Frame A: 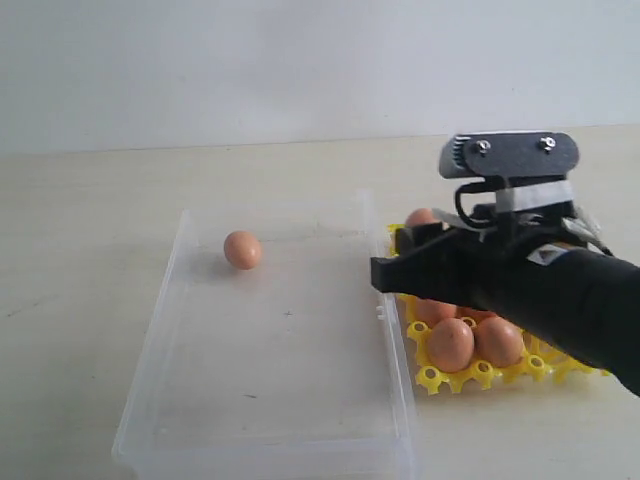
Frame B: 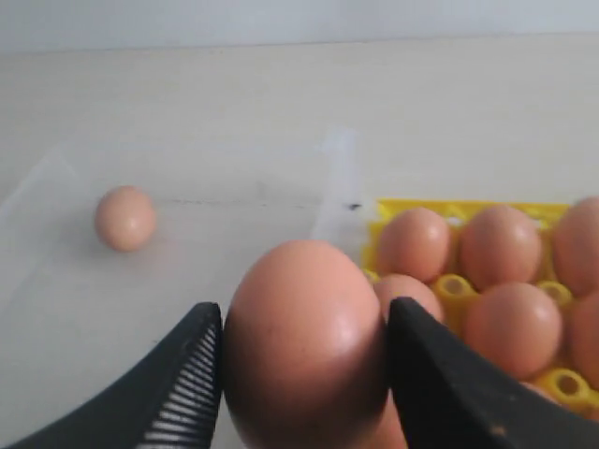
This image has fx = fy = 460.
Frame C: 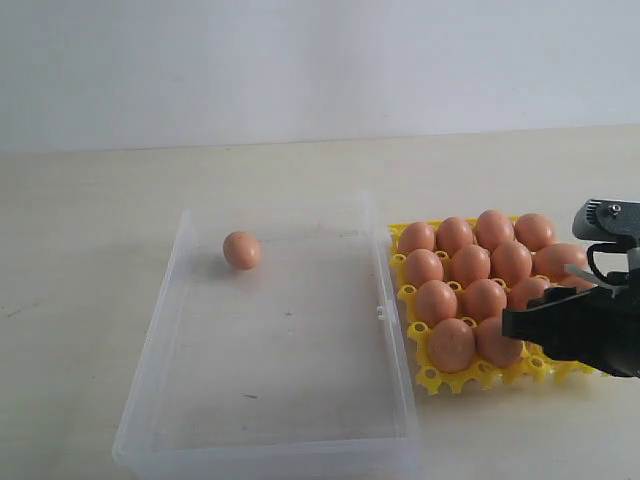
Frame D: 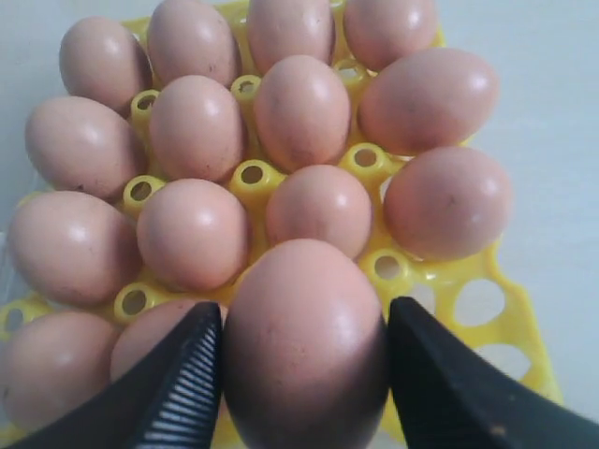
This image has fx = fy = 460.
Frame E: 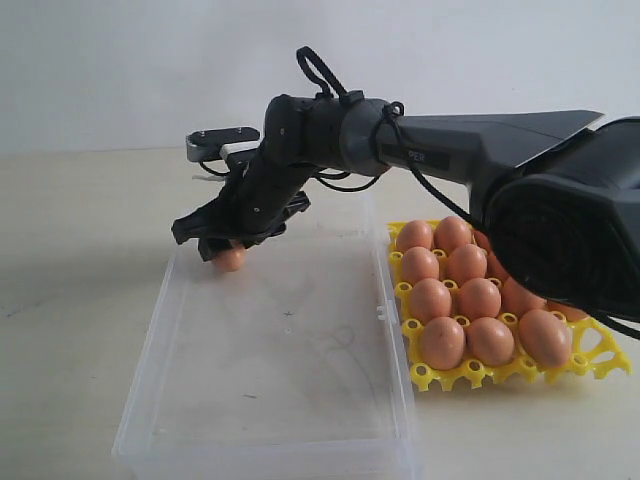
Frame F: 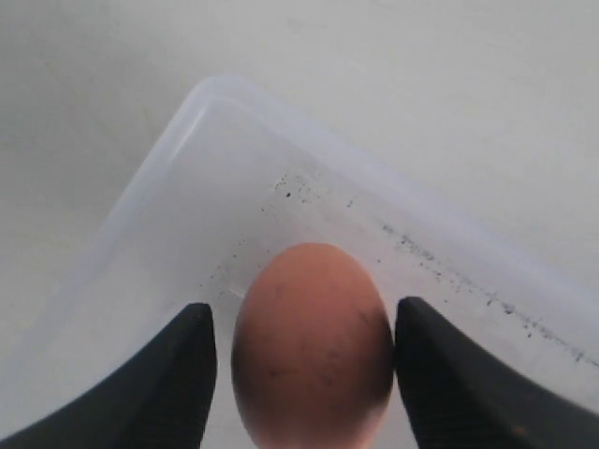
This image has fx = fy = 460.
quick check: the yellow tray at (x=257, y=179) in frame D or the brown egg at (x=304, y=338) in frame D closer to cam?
the brown egg
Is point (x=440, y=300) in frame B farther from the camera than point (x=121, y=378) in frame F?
yes
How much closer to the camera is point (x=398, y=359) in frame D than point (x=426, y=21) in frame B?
0.380 m
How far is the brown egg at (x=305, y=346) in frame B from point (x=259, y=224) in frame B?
0.270 m
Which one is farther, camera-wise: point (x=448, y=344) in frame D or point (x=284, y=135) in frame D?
point (x=284, y=135) in frame D
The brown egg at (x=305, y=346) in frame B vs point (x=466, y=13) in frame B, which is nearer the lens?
the brown egg at (x=305, y=346) in frame B
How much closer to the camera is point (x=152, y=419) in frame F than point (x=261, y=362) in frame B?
0.021 m
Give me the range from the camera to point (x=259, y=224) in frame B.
0.361 m
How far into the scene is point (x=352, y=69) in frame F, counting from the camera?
0.169 m
